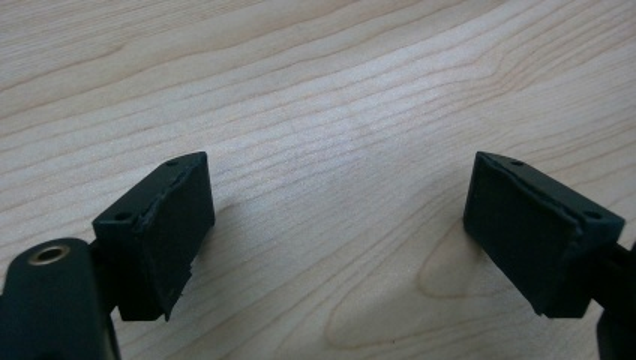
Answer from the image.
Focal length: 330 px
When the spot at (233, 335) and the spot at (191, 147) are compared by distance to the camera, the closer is the spot at (233, 335).
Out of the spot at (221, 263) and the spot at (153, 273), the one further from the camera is the spot at (221, 263).
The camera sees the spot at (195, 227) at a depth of 0.079 m.
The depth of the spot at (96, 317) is 0.046 m.
